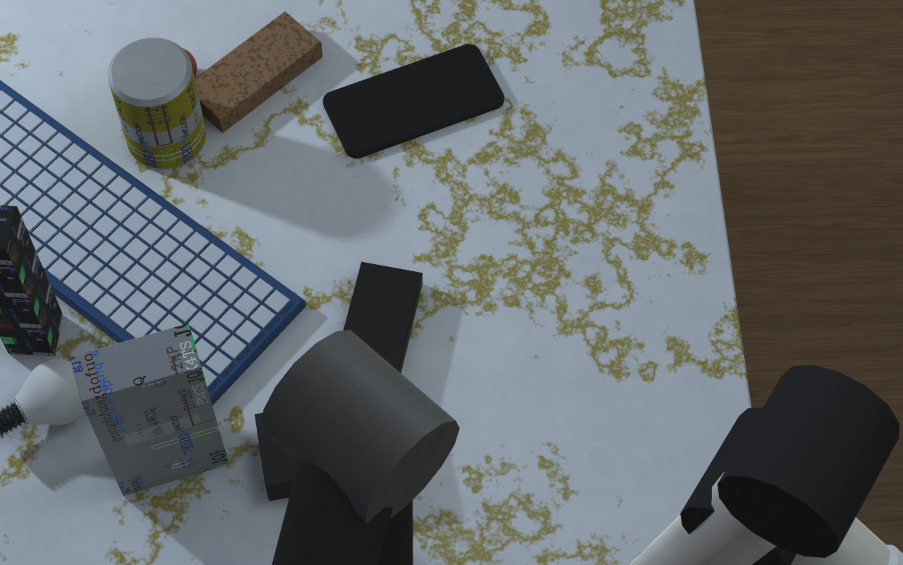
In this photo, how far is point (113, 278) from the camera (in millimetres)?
1469

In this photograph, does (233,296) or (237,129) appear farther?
(237,129)

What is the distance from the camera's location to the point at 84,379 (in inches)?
48.52

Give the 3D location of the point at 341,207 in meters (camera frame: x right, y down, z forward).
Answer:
(-0.101, -0.068, 1.525)

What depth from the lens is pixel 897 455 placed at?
208.9 centimetres

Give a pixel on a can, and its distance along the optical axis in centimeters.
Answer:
(157, 102), 145.0 centimeters

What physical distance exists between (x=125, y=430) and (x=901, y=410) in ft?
3.85

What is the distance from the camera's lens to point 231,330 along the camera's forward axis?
1446 mm

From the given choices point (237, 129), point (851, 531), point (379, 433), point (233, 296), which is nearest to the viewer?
point (379, 433)

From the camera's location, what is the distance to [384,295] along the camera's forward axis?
1457mm

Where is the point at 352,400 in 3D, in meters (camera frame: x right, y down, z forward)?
(-0.046, 0.054, 0.770)

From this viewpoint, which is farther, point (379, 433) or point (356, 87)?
point (356, 87)

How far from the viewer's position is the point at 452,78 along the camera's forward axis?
158.5cm

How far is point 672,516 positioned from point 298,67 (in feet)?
1.82

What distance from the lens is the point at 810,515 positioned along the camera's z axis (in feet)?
2.45

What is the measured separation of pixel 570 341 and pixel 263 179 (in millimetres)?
324

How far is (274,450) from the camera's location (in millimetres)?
1372

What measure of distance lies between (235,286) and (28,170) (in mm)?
230
